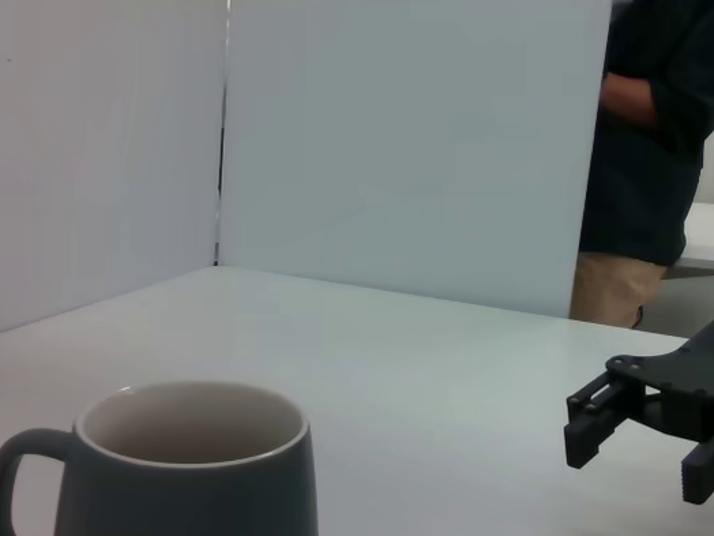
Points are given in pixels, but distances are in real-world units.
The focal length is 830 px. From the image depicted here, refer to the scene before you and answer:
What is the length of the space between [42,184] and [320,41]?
0.359 m

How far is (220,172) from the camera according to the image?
95.0 centimetres

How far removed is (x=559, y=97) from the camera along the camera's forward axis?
83.4cm

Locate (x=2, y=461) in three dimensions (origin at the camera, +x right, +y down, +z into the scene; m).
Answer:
(-0.126, 0.069, 0.299)

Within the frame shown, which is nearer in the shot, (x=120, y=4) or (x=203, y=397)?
(x=203, y=397)

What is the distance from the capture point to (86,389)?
0.555 metres

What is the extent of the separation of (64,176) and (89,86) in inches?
3.15

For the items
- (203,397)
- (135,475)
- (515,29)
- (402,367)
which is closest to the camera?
(135,475)

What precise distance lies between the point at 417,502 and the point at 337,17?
600mm

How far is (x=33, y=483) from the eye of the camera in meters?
0.423

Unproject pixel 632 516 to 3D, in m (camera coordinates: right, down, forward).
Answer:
(0.142, 0.128, 0.435)

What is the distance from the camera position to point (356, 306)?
83.7 cm

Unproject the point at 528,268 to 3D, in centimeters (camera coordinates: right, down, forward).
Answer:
(17.8, 0.0, 86.7)

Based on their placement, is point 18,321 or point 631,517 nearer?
point 631,517

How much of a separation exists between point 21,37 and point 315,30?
35.3 centimetres

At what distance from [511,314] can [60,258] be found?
437mm

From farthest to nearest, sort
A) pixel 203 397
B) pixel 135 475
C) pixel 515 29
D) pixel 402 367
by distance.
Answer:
pixel 515 29 > pixel 402 367 > pixel 203 397 > pixel 135 475

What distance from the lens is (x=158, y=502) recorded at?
0.245 meters

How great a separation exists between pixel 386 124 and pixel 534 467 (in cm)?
49.1

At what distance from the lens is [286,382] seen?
0.596 meters

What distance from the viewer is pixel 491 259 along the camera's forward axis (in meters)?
0.878

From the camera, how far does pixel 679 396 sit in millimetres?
369

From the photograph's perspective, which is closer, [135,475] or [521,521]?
[135,475]
